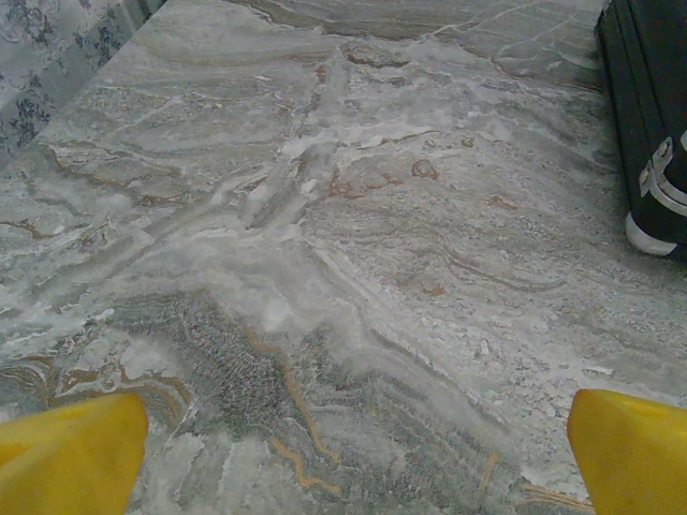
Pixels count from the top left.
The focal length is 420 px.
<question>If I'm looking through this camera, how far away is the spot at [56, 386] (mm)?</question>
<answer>159</answer>
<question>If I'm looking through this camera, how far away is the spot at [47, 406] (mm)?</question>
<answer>155</answer>
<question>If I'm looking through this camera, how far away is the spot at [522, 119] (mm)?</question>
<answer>244</answer>
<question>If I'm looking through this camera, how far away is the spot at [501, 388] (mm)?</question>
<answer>151</answer>
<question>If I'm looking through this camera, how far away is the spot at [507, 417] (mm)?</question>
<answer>145</answer>
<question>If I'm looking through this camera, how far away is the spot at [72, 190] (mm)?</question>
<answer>226</answer>
